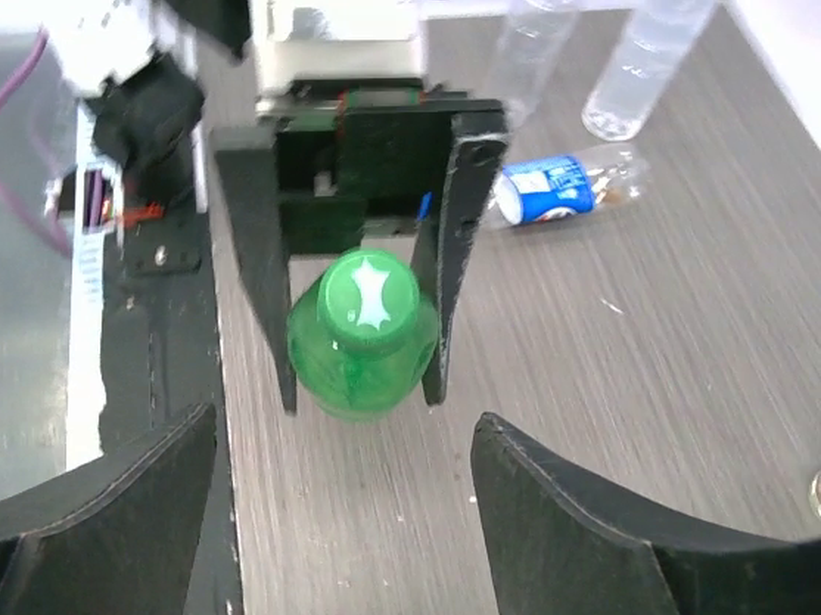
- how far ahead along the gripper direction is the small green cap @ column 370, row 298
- Roughly 3.3 centimeters.
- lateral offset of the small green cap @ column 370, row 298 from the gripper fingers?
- Right: 0.8 centimeters.
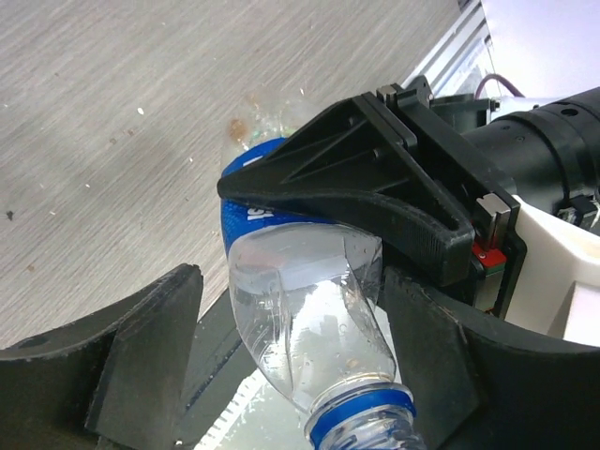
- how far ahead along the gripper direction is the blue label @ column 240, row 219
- Roughly 2.6 centimeters.
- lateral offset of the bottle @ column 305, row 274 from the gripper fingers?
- Right: 0.5 centimeters.
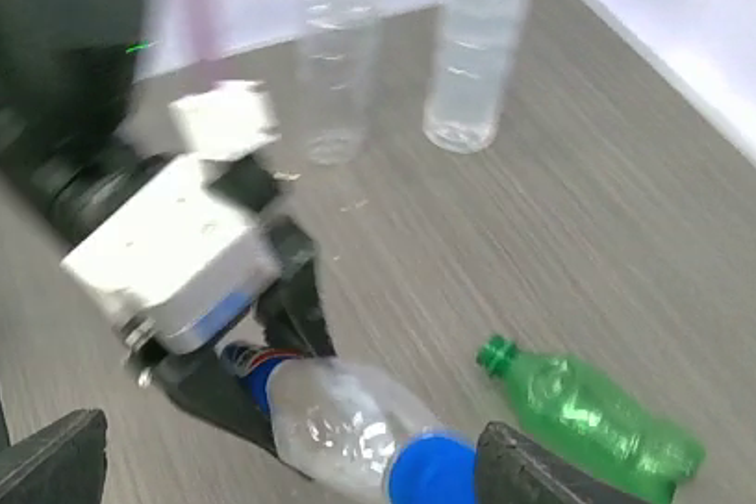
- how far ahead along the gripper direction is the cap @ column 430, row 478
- Roughly 2.3 centimeters.
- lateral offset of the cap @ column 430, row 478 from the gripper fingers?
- Right: 4.1 centimeters.
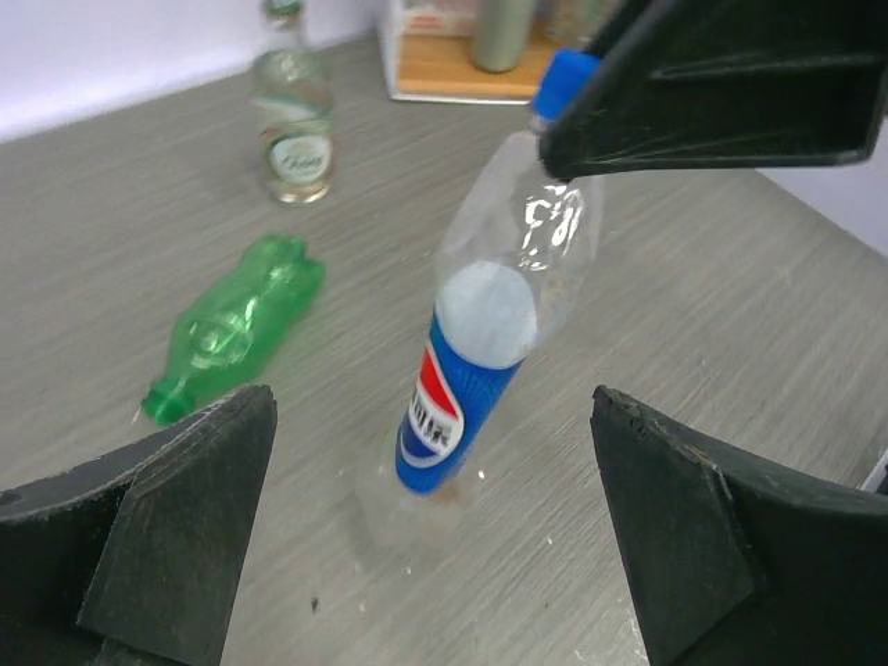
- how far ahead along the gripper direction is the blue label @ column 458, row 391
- Roughly 2.9 centimeters.
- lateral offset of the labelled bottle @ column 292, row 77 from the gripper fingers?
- Left: 11.0 centimeters.
